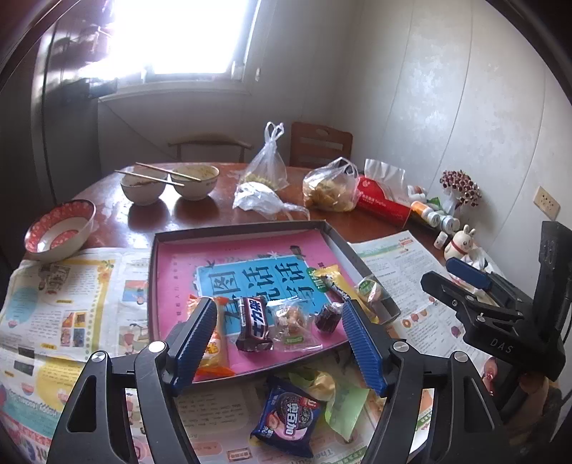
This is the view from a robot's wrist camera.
I want the depth gap: how far behind the surface at x=349, y=383 is the surface at x=188, y=256, in inches? Tell me briefly.
3.8 in behind.
What's the depth of the surface at x=163, y=338 in this frame, in inches? Answer in a sentence.
I'd estimate 7.9 in.
whats closer to the camera the surface at x=446, y=164 or the surface at x=94, y=265
Tell me briefly.
The surface at x=94, y=265, it seems.
